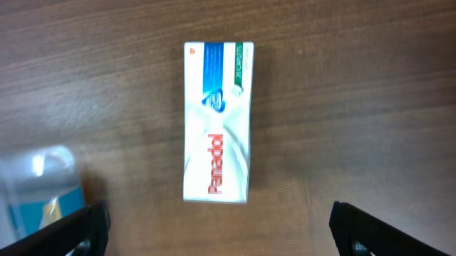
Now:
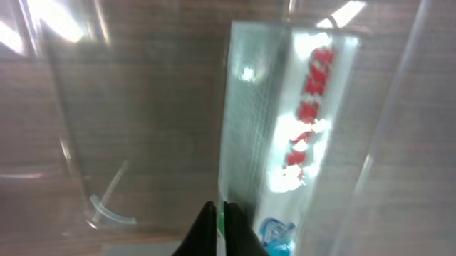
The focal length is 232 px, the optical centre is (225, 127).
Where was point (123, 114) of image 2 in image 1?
out of view
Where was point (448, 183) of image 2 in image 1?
out of view
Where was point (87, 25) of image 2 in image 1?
out of view
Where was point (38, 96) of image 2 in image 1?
out of view
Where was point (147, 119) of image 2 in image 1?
out of view
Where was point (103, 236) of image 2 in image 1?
out of view
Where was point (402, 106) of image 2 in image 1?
out of view
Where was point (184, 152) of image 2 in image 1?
out of view
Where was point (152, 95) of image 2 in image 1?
out of view
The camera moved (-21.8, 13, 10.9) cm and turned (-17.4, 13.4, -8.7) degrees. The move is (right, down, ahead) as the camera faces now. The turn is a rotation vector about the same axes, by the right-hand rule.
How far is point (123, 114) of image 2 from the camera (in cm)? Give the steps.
Same point in image 1: out of view, so can't triangulate
Depth by eye ≈ 12.3 cm
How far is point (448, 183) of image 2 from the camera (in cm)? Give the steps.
Same point in image 1: out of view, so can't triangulate
Depth by eye ≈ 18.0 cm
